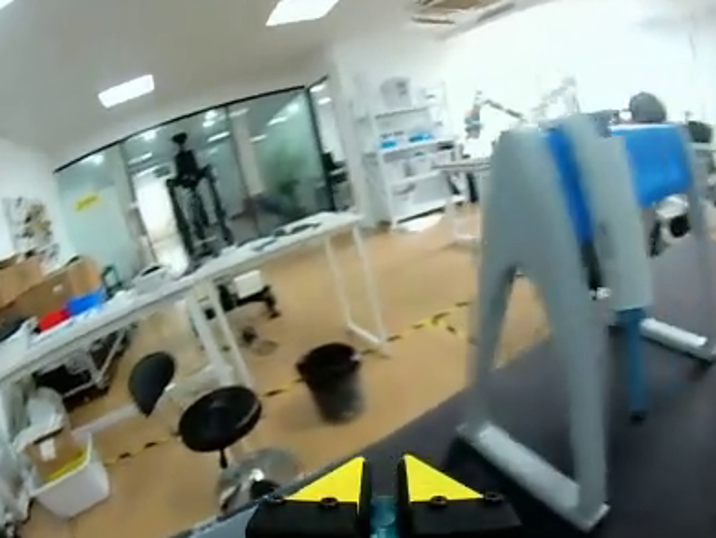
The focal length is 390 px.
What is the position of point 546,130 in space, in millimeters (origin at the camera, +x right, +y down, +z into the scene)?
(108, -84, 199)

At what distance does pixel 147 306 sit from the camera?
1.415 meters

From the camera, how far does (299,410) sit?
1732mm

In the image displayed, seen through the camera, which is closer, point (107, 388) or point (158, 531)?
point (158, 531)

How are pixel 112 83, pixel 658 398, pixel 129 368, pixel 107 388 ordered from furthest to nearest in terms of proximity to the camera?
1. pixel 112 83
2. pixel 129 368
3. pixel 107 388
4. pixel 658 398

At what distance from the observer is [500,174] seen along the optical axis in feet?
0.681

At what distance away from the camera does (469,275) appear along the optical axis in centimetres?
275.3

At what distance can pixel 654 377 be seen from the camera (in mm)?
326

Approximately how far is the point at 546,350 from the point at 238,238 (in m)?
5.542

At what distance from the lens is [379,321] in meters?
1.957

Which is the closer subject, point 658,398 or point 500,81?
point 658,398

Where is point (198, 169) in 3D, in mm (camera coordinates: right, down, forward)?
(-1198, -775, 2704)

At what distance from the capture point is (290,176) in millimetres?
5771

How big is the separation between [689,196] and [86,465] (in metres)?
2.035

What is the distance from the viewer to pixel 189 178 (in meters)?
2.684

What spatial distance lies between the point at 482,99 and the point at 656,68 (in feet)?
11.231

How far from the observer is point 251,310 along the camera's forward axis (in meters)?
3.231

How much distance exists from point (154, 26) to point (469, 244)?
339.0 centimetres

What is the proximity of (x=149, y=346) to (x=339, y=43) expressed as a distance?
403.1 centimetres

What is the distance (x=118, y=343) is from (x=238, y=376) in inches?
65.43

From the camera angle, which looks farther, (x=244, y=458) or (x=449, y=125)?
(x=449, y=125)

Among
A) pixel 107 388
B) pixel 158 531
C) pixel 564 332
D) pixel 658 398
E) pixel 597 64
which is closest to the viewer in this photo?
pixel 564 332

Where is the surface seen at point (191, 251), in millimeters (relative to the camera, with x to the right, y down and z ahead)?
(-1268, -157, 2780)
